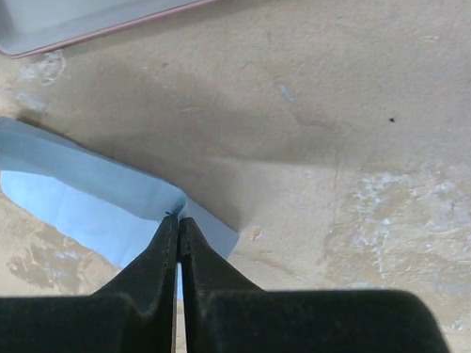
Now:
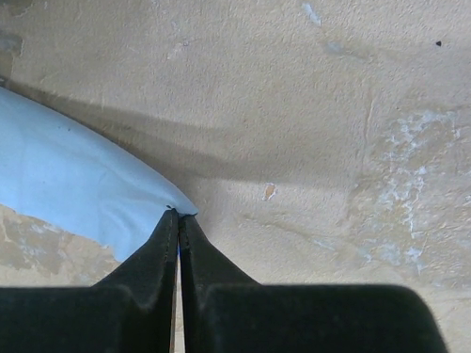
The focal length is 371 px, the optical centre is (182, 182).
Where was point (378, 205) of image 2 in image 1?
[350, 249]
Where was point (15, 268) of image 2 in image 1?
[40, 287]
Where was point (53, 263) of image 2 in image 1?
[72, 284]
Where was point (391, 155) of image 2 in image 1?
[359, 208]
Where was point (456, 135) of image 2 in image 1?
[413, 193]
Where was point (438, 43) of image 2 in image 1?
[391, 120]
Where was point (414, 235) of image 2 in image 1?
[383, 276]
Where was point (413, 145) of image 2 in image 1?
[377, 200]
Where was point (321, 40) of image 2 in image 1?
[294, 114]
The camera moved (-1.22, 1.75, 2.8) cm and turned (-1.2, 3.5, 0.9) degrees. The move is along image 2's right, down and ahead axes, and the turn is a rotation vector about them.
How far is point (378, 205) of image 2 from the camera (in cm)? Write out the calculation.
In image 1: (350, 249)
Lens distortion: small
With the camera's turn undone = (350, 249) rotated by (1.2, -3.5, -0.9) degrees = (324, 237)
Parallax in x = 324 − 378 = -54 px
Pixels from centre = 324 − 182 = 142 px
Depth = (focal length × move right − pixels from centre × move ahead) ÷ parallax = (371 × (-1.22) − 142 × 2.8) ÷ (-54) = (-452.62 − 397.6) ÷ (-54) = -850.22 ÷ (-54) = 15.7 cm
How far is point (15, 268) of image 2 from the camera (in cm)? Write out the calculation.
In image 1: (40, 287)
Lens distortion: small
With the camera's turn undone = (40, 287) rotated by (1.2, -3.5, -0.9) degrees = (16, 284)
Parallax in y = 284 − 268 = 16 px
Pixels from centre = 284 − 182 = 102 px
Depth = (focal length × move down − pixels from centre × move ahead) ÷ parallax = (371 × 1.75 − 102 × 2.8) ÷ 16 = (649.25 − 285.6) ÷ 16 = 363.65 ÷ 16 = 22.7 cm
